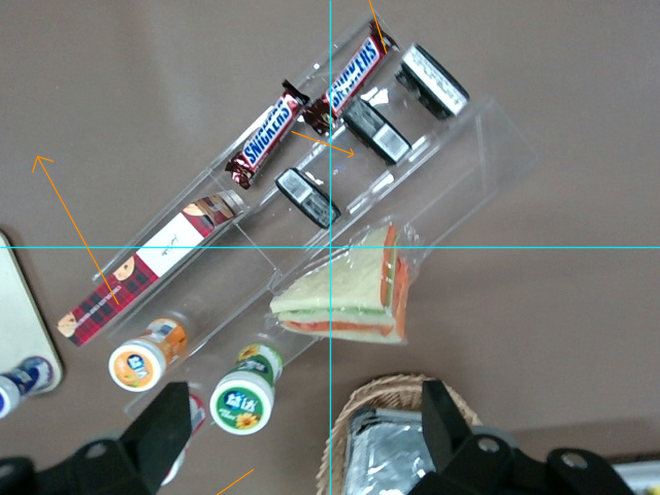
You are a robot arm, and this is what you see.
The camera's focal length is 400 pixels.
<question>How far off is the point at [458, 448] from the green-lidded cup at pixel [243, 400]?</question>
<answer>About 11.5 inches</answer>
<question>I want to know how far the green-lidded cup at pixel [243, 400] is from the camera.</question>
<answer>About 13.9 inches</answer>
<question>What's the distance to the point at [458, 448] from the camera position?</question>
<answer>About 3.8 inches</answer>
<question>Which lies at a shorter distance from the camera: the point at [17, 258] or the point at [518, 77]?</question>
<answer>The point at [518, 77]</answer>
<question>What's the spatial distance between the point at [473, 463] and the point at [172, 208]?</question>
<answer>About 21.4 inches</answer>
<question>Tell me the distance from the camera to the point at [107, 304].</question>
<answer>About 18.5 inches</answer>
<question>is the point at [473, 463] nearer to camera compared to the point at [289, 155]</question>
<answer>Yes</answer>
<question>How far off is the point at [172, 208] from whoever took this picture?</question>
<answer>About 21.9 inches</answer>
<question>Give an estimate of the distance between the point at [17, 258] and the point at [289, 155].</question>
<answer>About 17.2 inches</answer>
